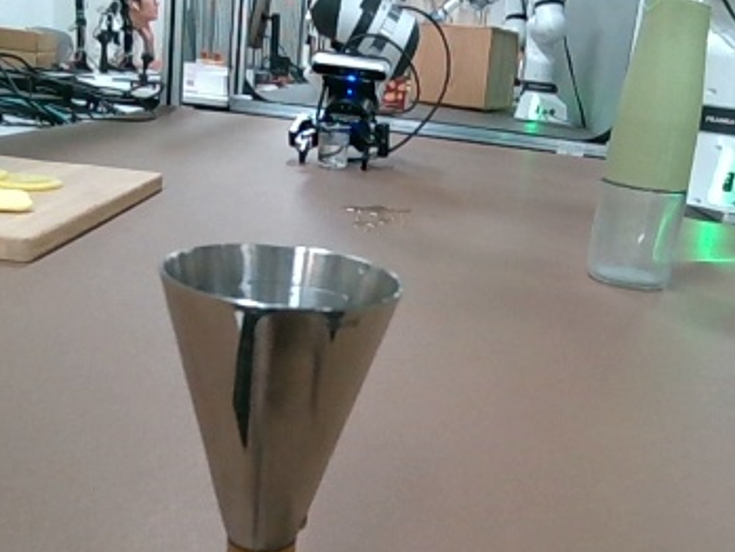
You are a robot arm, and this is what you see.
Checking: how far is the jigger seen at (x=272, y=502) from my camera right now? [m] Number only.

0.163

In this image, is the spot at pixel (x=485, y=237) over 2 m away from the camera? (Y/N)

N.

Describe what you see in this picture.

A shiny metal cone-shaped cup stands in the foreground on a brown tabletop, with a board holding yellow slices on the left, a green-topped clear bottle on the right, and robot arms and cables in the background.

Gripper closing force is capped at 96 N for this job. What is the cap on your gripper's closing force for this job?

96 N

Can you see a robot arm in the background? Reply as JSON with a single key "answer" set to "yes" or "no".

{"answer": "yes"}

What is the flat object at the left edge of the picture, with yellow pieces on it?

A wooden cutting board

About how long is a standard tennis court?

About 23.8 metres (78 feet)

